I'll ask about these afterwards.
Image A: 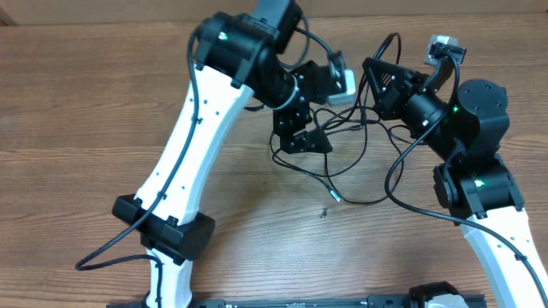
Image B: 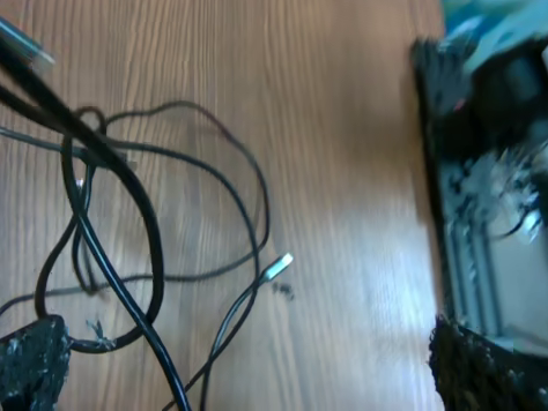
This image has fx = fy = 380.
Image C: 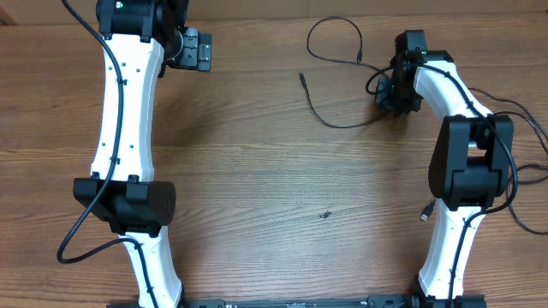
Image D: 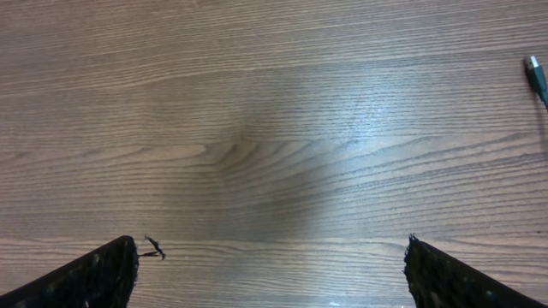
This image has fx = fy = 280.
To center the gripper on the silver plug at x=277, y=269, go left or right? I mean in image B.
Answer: right
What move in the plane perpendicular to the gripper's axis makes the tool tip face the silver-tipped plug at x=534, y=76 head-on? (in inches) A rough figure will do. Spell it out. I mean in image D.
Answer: eleven inches right, one inch up
